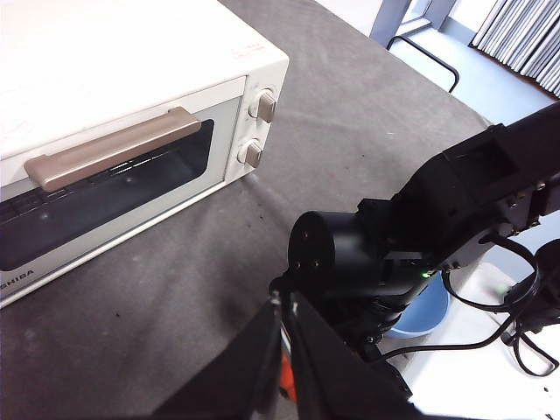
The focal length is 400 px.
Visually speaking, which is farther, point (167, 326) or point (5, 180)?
point (167, 326)

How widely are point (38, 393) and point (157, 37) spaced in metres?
0.348

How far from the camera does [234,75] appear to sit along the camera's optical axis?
386 mm

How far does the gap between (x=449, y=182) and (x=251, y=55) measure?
0.246m

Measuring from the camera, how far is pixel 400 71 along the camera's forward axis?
940mm

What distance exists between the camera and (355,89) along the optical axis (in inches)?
32.86

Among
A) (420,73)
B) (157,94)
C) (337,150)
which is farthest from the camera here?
(420,73)

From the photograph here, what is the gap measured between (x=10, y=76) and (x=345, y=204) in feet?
1.462

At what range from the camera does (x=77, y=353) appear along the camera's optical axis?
38.6 cm

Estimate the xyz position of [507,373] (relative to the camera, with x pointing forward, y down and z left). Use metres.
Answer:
(0.502, 0.205, -0.278)

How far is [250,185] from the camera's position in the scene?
587 millimetres

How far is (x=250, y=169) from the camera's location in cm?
55.7

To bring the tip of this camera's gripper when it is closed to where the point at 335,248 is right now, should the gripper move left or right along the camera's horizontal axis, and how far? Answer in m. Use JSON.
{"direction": "right", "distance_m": 0.033}

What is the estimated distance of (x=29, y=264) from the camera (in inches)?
14.20

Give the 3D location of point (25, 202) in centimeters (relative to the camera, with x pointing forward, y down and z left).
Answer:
(30.8, -0.6, 20.1)

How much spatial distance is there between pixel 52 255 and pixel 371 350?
304 mm

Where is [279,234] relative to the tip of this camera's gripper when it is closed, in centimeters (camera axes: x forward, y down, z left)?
(41.1, 0.7, 1.0)

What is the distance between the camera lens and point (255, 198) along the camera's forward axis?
575 mm

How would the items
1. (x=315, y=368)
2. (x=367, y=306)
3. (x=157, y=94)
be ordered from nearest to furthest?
(x=315, y=368), (x=367, y=306), (x=157, y=94)

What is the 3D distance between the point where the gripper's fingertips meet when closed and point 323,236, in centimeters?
15.0

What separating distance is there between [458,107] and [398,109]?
6.87 inches

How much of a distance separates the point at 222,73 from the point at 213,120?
53 millimetres

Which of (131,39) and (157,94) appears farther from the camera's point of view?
(131,39)

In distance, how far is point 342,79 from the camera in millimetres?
846

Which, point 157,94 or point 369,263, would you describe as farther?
point 157,94

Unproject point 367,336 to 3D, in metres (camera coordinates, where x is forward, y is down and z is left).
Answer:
(0.328, 0.104, -0.066)

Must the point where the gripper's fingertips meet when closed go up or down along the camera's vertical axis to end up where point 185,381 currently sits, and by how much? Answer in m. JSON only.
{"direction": "down", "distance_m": 0.143}
